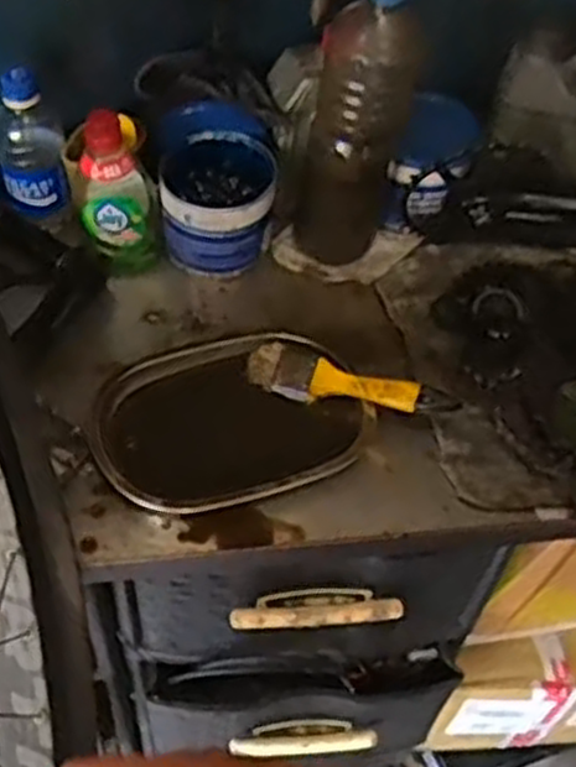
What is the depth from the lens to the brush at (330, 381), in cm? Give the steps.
Edges: (254, 349), (452, 410)
Real size across the view ≈ 16.5 cm
Size in pixels = √((452 - 254)² + (410 - 349)²) = 207 px
Focal length ≈ 920 px
Distance = focal length × real size / size in pixels = 920 × 16.5 / 207 = 73.3 cm
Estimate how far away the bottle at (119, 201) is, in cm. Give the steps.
Edges: (113, 111), (123, 273)
Real size across the view ≈ 14.5 cm
Size in pixels = √((123 - 113)² + (273 - 111)²) = 162 px
Distance = focal length × real size / size in pixels = 920 × 14.5 / 162 = 82.3 cm
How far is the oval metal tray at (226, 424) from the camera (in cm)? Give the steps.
Edges: (96, 463), (361, 403)
Real size across the view ≈ 21.5 cm
Size in pixels = √((361 - 96)² + (463 - 403)²) = 272 px
Distance = focal length × real size / size in pixels = 920 × 21.5 / 272 = 72.7 cm
